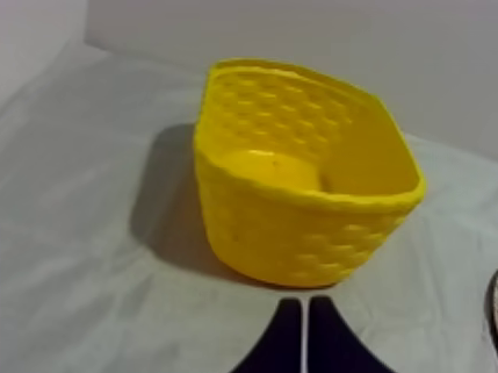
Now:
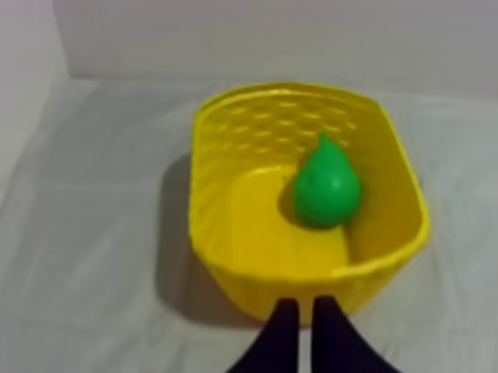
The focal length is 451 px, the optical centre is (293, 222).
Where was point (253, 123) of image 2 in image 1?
[258, 100]
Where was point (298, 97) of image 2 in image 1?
[306, 83]
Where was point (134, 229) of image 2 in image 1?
[118, 171]
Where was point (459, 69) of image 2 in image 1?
[448, 115]
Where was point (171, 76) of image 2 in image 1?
[178, 65]
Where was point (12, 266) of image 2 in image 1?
out of view
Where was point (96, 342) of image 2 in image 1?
[54, 257]
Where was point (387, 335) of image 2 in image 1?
[365, 313]
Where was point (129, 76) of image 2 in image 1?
[139, 56]
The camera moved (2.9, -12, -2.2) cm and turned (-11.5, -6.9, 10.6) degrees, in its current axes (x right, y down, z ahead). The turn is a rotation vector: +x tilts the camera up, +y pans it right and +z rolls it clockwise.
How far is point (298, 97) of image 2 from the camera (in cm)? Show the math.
Match in image 1: (306, 83)
Lens distortion: small
With the camera's turn undone = (306, 83) rotated by (11.5, 6.9, -10.6) degrees = (327, -31)
Parallax in y = -31 - 97 = -128 px
Pixels from centre = -31 - 222 = -253 px
Depth = (focal length * move down - pixels from centre * move ahead) / parallax = (451 * (-12) - (-253) * (-2.2)) / (-128) = (-5412 - 556.6) / (-128) = -5968.6 / (-128) = 46.6 cm
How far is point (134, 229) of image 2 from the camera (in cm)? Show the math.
Match in image 1: (118, 171)
Lens distortion: too large to triangulate
Estimated depth: about 46.6 cm
